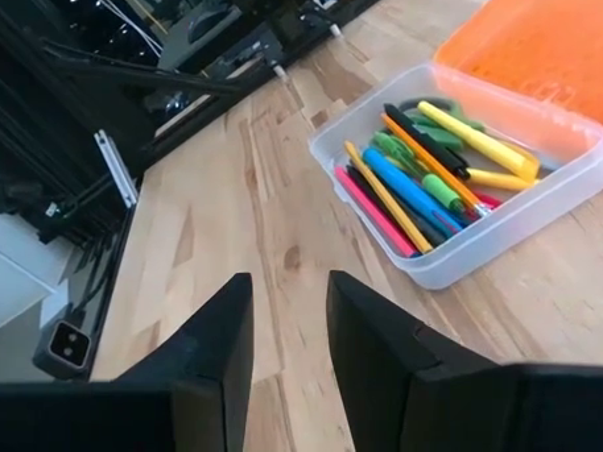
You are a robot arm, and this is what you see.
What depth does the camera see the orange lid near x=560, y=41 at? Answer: around 13.1 inches
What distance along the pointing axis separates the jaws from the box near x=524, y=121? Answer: around 7.6 inches
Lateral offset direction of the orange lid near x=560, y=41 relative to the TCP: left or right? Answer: right
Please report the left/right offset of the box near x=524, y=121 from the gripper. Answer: right by 6.8 inches
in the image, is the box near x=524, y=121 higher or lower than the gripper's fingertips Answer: higher
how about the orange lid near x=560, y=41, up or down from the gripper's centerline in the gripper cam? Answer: up
